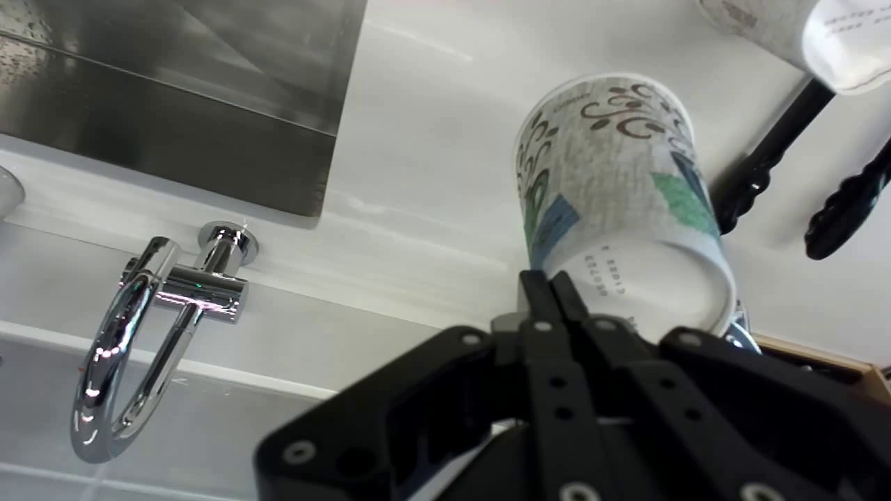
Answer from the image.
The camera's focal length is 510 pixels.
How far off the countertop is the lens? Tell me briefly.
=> It's 34.9 centimeters up.
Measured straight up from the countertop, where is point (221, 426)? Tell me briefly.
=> Its height is 13.8 centimeters.
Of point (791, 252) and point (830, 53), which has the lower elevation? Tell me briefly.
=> Point (791, 252) is lower.
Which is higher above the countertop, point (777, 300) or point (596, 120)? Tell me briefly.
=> Point (596, 120) is higher.
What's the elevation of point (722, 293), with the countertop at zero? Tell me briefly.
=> Its height is 24.0 centimeters.
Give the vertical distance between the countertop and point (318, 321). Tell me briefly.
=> It's 2.9 centimeters up.
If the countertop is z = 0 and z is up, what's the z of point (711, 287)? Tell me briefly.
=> It's 23.9 centimeters up.
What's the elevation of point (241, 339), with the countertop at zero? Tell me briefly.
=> It's 6.8 centimeters up.
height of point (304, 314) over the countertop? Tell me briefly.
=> Its height is 2.3 centimeters.
